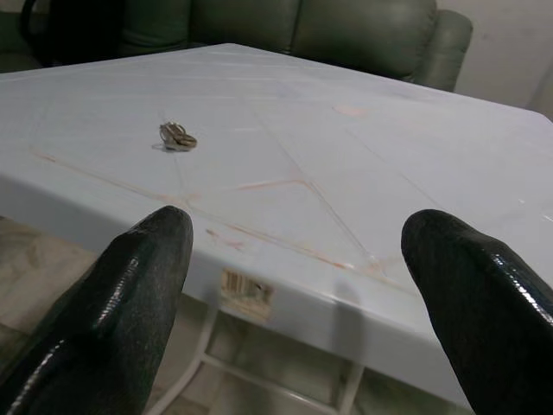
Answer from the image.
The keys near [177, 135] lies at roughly 31.8 cm from the camera.
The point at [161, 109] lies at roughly 39.3 cm from the camera.
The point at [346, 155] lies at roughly 36.7 cm from the camera.
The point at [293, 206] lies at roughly 26.2 cm from the camera.
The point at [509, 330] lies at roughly 6.2 cm from the camera.
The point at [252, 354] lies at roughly 92.8 cm from the camera.
